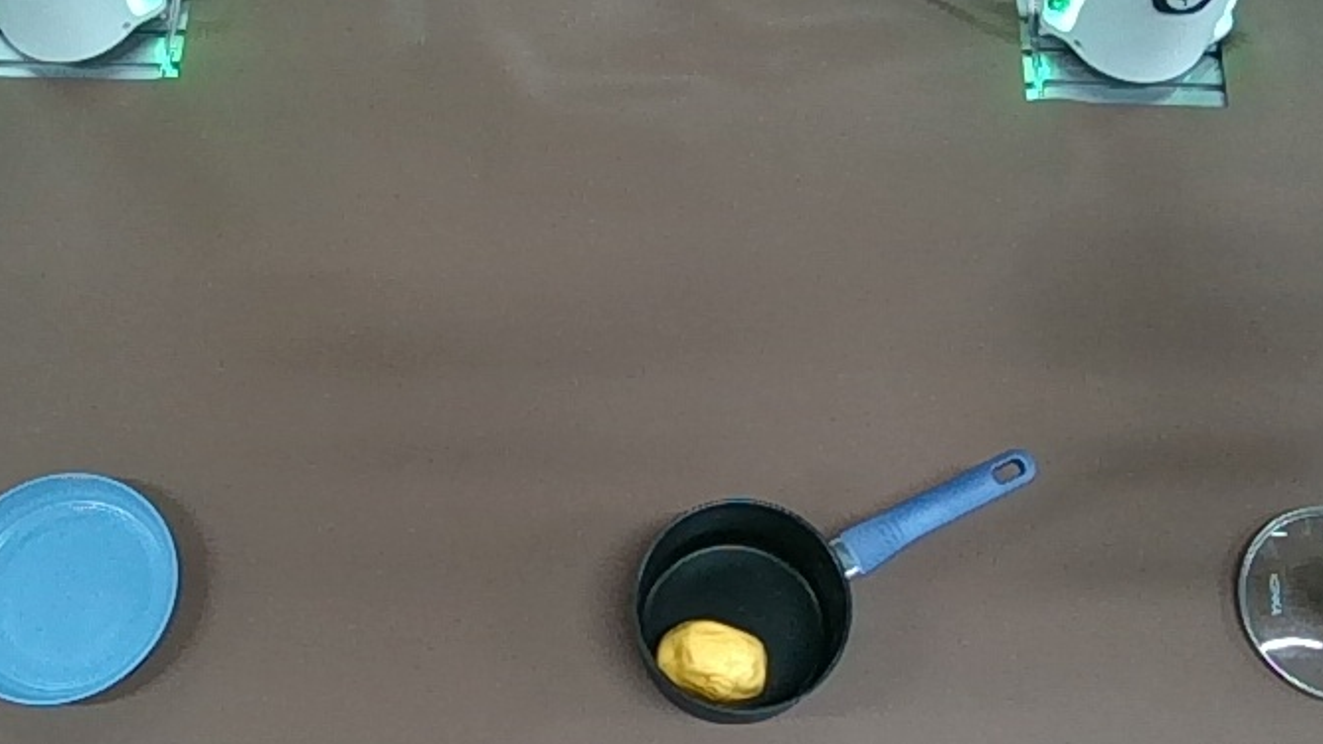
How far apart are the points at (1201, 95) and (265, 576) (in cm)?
99.4
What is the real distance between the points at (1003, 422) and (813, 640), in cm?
26.8
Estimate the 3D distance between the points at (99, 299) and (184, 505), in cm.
22.1
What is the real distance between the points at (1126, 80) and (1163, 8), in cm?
8.5
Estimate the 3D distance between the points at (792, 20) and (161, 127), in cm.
61.9
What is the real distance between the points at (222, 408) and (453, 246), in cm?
25.8
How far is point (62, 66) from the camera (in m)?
1.256
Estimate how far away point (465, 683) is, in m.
1.064
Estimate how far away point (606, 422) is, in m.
1.140
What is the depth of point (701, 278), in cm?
118.5
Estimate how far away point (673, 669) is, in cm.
102.1
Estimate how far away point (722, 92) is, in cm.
124.4
